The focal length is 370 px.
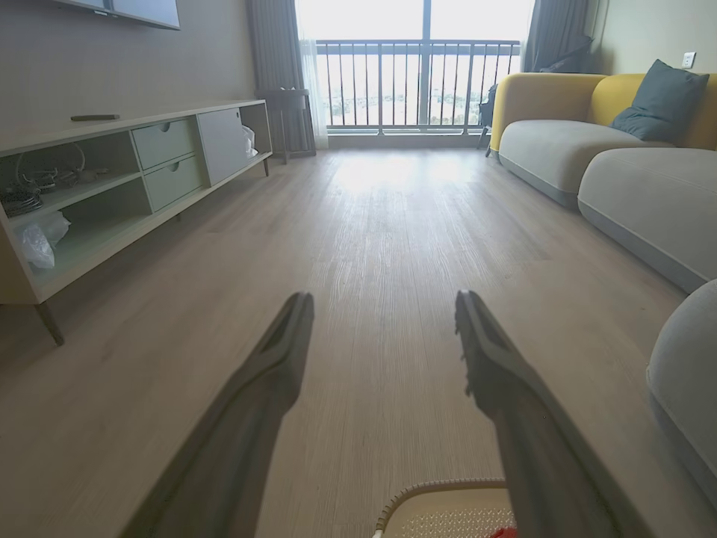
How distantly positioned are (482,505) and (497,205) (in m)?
1.603

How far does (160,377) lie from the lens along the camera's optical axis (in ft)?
2.873

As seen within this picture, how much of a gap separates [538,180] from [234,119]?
162.7cm

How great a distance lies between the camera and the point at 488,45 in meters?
3.129

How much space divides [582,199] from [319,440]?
1438 mm

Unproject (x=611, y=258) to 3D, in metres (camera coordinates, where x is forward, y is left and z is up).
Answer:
(1.259, -0.927, 0.038)

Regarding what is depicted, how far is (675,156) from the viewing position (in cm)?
115.6

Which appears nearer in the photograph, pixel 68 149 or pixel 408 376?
pixel 408 376

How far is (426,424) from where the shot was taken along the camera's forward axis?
703mm

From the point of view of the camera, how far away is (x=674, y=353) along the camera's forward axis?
0.538m

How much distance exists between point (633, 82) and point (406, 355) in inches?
84.87

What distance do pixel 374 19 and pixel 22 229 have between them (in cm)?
317.1

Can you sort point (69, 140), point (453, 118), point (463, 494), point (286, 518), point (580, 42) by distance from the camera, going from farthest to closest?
point (453, 118), point (580, 42), point (69, 140), point (286, 518), point (463, 494)

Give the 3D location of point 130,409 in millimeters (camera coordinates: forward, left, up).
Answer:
(796, 466, -289)

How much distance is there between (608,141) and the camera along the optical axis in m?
1.494

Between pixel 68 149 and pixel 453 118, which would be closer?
pixel 68 149

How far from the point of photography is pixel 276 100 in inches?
112.78

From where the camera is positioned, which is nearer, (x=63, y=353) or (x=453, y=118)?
(x=63, y=353)

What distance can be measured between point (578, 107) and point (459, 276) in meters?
1.954

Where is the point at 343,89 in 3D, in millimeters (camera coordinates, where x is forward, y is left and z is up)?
(3390, 137, 1671)

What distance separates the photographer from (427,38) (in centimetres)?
315.2

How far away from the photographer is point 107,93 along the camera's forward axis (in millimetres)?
1497

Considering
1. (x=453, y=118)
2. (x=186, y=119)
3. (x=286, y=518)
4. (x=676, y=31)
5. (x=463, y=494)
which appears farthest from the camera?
(x=453, y=118)
